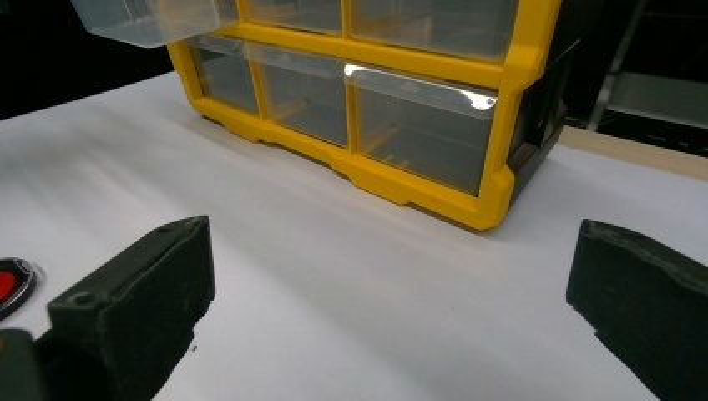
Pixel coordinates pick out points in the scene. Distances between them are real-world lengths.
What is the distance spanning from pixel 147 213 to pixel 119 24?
15.7 centimetres

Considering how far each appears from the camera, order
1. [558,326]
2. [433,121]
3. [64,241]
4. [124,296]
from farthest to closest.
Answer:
[64,241] > [433,121] > [558,326] > [124,296]

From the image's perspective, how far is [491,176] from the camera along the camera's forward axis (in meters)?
0.24

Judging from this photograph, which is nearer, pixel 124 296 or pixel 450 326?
pixel 124 296

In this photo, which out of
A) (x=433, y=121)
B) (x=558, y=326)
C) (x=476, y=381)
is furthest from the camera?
(x=433, y=121)

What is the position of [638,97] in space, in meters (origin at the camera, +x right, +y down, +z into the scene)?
(0.893, -0.321, 1.126)

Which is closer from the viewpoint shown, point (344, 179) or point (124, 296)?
point (124, 296)

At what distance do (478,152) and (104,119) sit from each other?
19.28 inches

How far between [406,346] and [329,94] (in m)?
0.21

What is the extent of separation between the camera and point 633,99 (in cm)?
112.8

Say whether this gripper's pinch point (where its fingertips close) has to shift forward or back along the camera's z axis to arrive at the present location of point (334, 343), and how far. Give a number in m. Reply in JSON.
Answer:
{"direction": "forward", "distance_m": 0.094}

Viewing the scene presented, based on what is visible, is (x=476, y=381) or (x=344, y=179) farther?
(x=344, y=179)

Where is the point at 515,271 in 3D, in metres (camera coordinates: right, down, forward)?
(0.107, 0.047, 0.239)

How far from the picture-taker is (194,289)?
3.23 inches

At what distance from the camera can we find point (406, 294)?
23.0 centimetres

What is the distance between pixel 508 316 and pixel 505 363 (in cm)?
3.0

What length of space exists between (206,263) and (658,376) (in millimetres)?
96

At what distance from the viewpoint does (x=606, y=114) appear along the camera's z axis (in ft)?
3.90

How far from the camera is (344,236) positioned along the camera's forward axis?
0.28m

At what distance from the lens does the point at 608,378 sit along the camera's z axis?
181 mm

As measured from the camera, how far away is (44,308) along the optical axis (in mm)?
237

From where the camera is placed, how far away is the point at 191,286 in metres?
0.08

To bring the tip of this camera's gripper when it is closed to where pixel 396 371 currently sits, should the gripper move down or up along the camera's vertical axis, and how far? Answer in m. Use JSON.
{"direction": "down", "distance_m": 0.084}

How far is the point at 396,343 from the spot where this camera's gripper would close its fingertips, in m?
0.12

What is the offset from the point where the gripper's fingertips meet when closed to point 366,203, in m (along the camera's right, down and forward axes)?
(0.002, -0.004, 0.193)

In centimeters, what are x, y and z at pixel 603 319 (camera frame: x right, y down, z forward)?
(5.4, 2.6, 7.8)

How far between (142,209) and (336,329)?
214 millimetres
